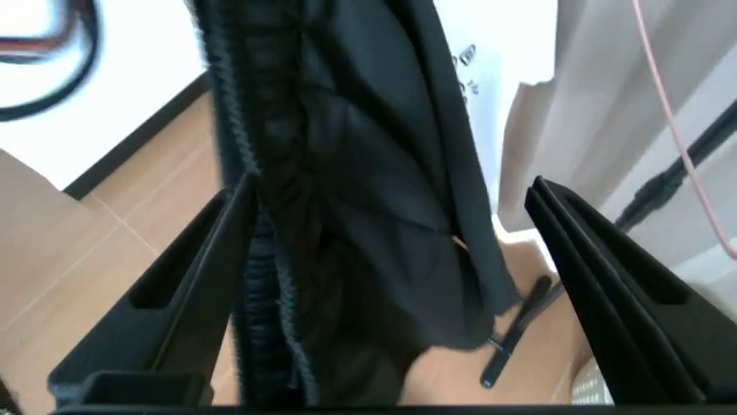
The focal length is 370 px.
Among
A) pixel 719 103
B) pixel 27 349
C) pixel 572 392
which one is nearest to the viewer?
pixel 719 103

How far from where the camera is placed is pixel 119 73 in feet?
4.733

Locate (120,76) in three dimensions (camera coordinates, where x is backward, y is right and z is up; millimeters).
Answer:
(-1457, -974, 521)

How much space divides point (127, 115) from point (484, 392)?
5.650ft

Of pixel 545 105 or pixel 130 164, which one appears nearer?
pixel 545 105

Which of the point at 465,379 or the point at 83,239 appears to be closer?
the point at 465,379

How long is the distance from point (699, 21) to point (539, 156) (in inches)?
16.30

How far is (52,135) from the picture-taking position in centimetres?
135.8

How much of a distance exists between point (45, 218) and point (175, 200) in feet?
1.839

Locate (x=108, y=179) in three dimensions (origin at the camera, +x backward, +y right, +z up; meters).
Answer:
(-1.678, -1.172, 0.135)

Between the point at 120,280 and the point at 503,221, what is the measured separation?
4.723 ft

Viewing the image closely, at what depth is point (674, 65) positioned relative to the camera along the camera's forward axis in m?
0.600

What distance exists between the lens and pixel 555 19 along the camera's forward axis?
1.950ft

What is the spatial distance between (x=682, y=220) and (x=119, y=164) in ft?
6.588

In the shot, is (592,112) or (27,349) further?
(27,349)

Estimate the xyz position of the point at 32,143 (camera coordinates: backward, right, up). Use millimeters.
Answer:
(-1323, -1200, 235)

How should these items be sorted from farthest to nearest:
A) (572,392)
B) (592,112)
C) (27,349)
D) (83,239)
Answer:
(83,239), (27,349), (572,392), (592,112)

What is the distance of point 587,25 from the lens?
2.013 ft

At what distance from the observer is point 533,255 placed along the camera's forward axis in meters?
1.298

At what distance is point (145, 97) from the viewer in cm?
160.0

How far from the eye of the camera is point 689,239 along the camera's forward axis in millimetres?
861

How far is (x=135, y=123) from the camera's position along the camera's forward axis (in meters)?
1.627

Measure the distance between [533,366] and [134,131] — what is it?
1.815 meters
